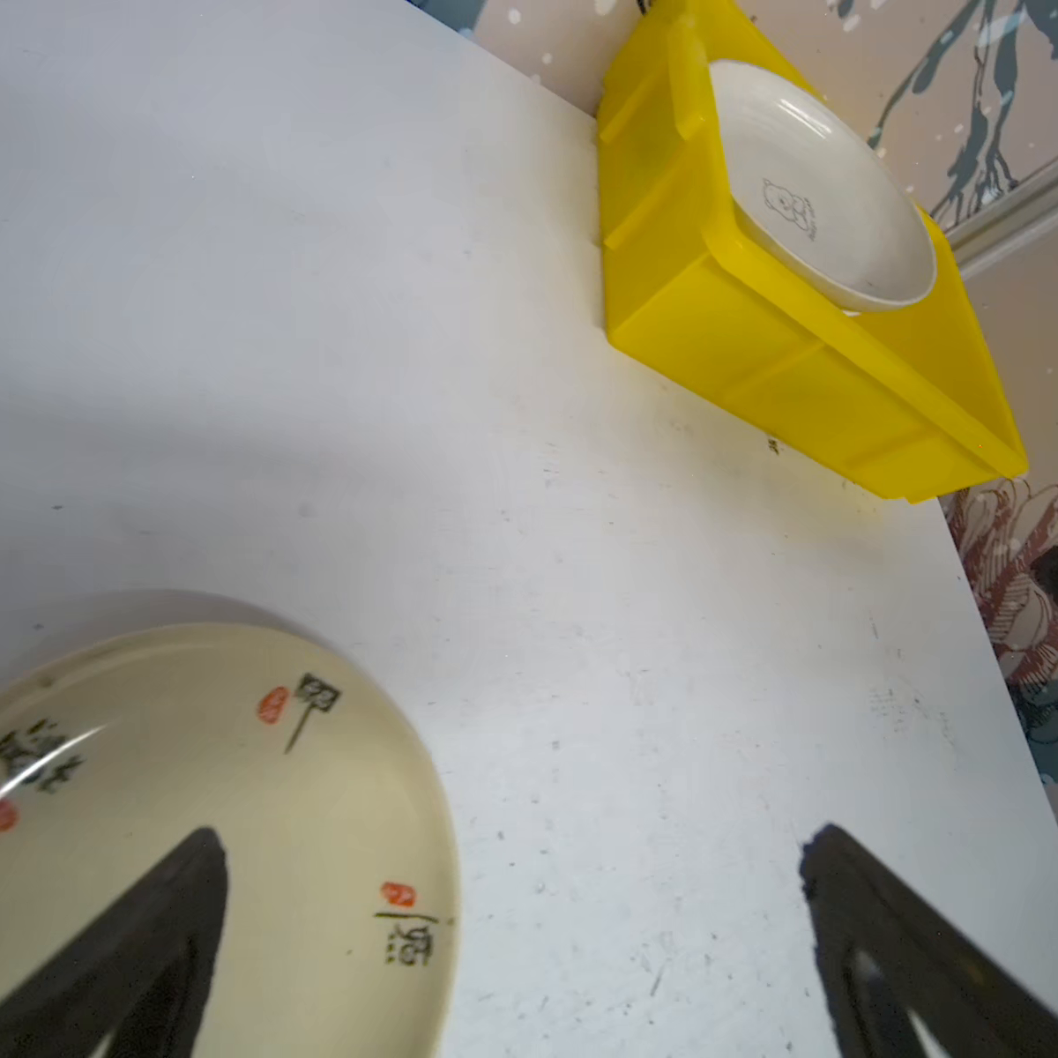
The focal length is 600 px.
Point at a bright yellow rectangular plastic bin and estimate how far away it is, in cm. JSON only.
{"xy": [878, 391], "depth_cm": 37.9}
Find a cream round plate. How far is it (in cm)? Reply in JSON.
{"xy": [208, 751], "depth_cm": 17.8}
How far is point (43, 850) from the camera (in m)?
0.15
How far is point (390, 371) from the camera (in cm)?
26.3
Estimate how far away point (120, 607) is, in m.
0.18
